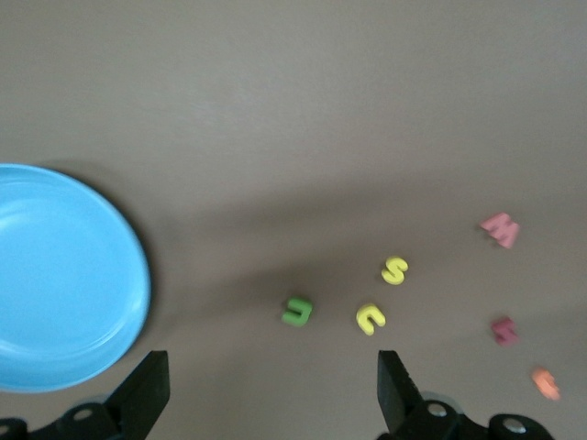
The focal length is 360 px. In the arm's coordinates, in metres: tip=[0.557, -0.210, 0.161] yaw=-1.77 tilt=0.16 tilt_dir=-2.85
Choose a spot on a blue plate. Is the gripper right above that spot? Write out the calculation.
Blue plate: at (74, 270)
Where the gripper would land: (270, 249)
Error right in the picture: about -0.174 m
Error up in the picture: about -0.010 m
Picture right, in the arm's axes = (cos(yaw), sin(yaw)) = (cos(-1.77), sin(-1.77)) = (-0.198, -0.980)
Picture up, in the arm's axes = (-sin(yaw), cos(yaw)) = (0.980, -0.198)
Move = error right * picture right + error up * picture up = -0.174 * (-0.198, -0.980) + (-0.010) * (0.980, -0.198) = (0.025, 0.172) m
Goal = tip + move = (0.557, -0.210) + (0.025, 0.172) = (0.582, -0.038) m
Distance to move = sqrt(0.025^2 + 0.172^2) = 0.174 m
Lined up (within 0.02 m)? 0.174 >= 0.02, so no
